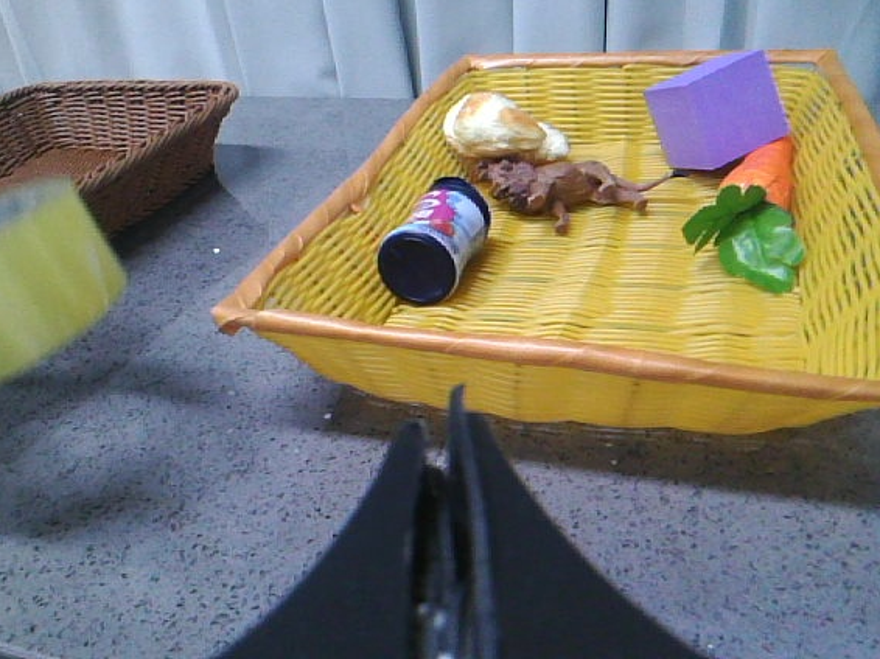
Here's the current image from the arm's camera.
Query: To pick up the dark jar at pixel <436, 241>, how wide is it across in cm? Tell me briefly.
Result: Something like 4.2 cm.
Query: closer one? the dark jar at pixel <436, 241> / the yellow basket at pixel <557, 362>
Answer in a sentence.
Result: The yellow basket is closest.
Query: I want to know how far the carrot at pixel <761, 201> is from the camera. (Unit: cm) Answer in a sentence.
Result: It's about 44.2 cm away.
